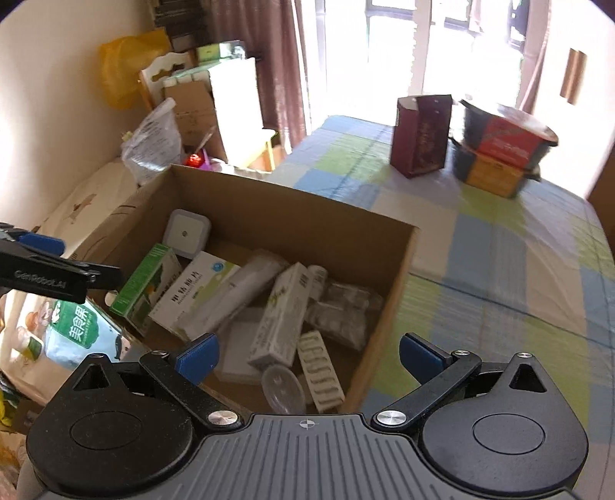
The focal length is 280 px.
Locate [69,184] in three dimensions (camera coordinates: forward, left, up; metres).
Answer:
(1.068, 1.235, 0.427)

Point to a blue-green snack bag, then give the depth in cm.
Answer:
(77, 327), 40.9 cm

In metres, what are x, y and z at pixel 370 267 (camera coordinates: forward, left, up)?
(0.321, -0.072, -0.001)

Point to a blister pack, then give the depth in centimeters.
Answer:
(318,371), 26.0 centimeters

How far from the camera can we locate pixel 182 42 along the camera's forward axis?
125.8 centimetres

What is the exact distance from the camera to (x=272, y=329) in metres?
0.268

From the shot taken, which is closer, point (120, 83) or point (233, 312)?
point (233, 312)

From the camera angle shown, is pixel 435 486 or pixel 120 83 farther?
pixel 120 83

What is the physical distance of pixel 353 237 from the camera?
0.305 m

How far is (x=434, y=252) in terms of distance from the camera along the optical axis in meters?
0.405

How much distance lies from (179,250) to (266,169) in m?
1.268

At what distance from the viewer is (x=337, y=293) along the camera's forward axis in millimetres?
334

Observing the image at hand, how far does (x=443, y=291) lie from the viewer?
1.190 ft

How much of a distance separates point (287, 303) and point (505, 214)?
457mm

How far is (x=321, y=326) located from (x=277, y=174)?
0.349 meters

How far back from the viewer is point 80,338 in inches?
15.98

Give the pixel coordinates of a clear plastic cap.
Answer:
(282, 389)

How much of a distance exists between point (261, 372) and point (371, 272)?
163 millimetres

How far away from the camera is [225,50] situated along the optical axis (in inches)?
40.93

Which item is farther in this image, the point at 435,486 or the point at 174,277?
the point at 174,277
